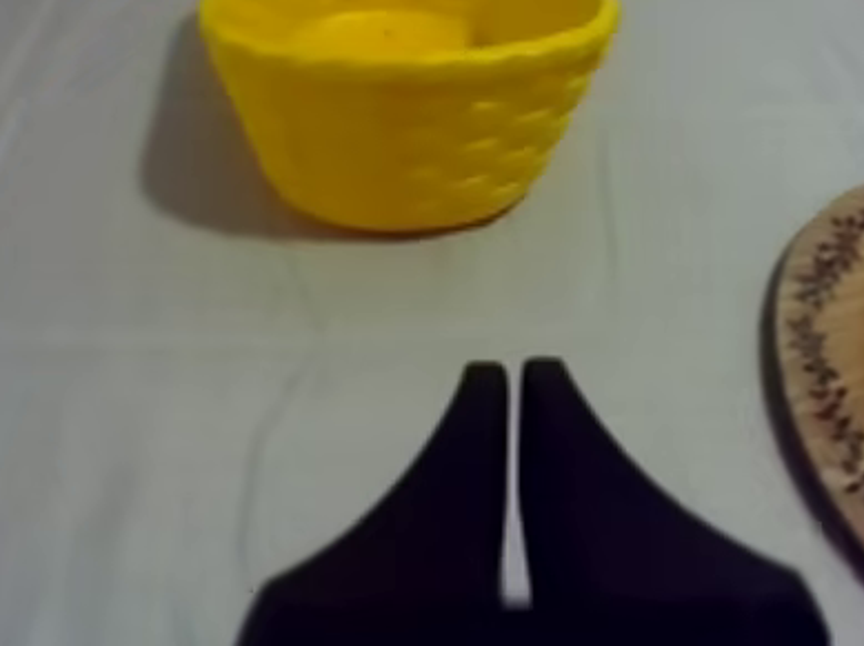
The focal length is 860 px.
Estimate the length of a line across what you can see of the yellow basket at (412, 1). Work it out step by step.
Real size ~ 17.9 cm
Edge pixels: (207, 42), (607, 42)
Size in pixels = 607 - 207 = 400 px
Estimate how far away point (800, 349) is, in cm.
39.3
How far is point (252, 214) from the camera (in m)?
0.441
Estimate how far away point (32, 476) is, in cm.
31.0
